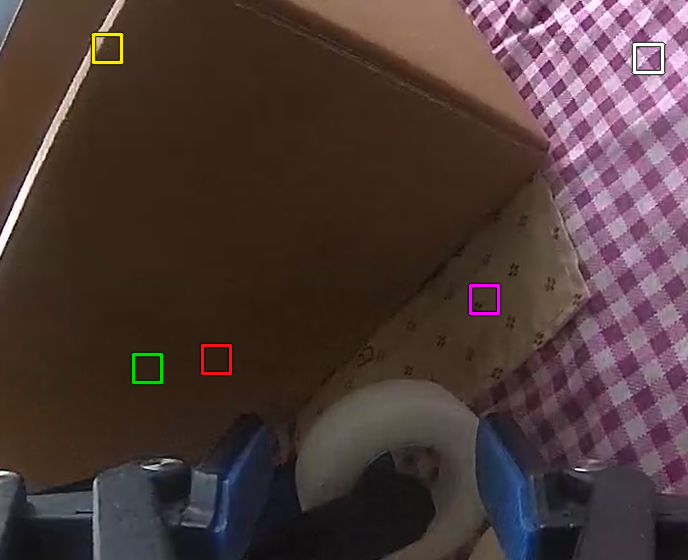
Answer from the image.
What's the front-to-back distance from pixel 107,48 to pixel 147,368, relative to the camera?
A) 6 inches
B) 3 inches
B
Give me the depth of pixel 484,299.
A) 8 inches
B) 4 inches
A
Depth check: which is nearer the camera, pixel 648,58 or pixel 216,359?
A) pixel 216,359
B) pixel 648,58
B
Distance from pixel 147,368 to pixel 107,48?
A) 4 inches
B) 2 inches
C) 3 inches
A
